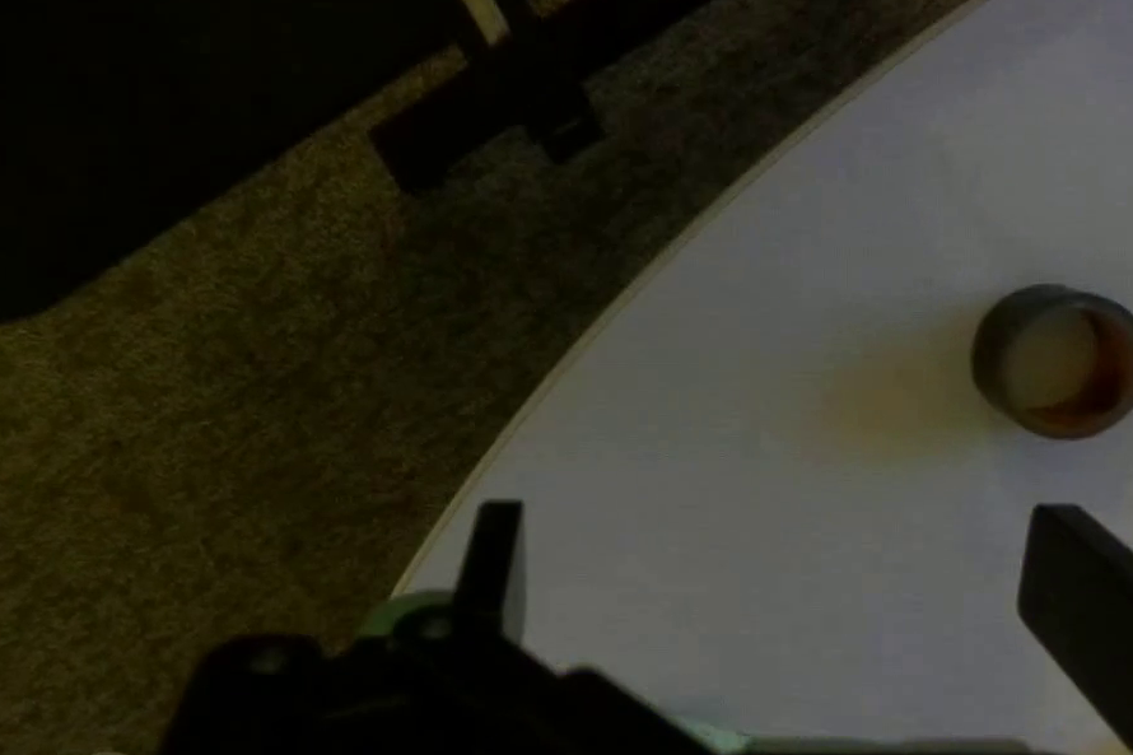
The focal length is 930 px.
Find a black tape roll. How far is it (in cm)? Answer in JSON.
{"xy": [1081, 416], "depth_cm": 30.5}
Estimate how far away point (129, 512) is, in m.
1.15
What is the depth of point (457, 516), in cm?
34.8
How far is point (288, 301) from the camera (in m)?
1.10
